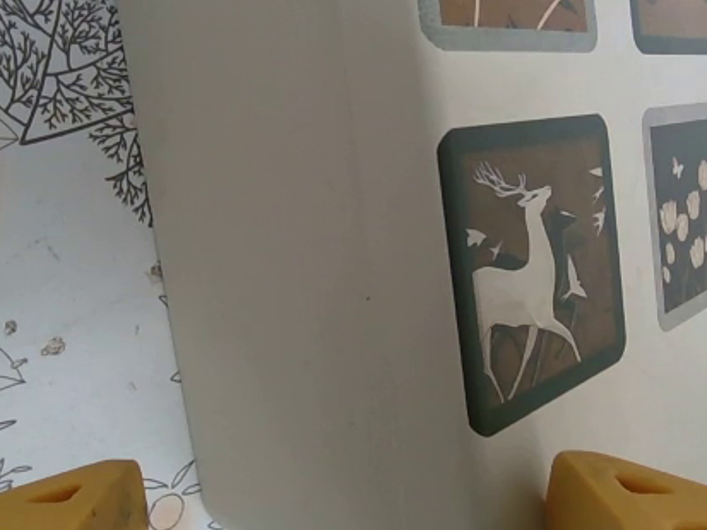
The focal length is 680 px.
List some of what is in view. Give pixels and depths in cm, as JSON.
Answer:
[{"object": "white deer", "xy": [529, 272], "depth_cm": 8.9}]

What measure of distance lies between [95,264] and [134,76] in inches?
1.54

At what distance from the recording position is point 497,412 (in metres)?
0.09

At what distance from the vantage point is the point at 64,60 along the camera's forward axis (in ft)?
0.43

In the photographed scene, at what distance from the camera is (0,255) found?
12.4 centimetres

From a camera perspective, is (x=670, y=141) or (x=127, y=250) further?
(x=127, y=250)

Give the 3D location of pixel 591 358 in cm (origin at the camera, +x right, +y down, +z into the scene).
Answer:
(3.5, 1.4, 10.0)

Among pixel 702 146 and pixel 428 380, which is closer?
pixel 428 380

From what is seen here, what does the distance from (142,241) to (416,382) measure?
0.263ft

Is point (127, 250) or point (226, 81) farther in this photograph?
point (127, 250)

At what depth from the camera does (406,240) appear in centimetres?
8.2

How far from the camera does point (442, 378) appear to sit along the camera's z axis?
0.08 metres

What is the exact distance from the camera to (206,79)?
107 mm

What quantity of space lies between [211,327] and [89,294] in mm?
29

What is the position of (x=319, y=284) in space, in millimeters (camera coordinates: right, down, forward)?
(-5, 3, 97)

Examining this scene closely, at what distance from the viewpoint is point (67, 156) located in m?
0.13

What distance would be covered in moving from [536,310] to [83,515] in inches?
2.39

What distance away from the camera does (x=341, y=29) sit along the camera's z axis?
8.1 cm
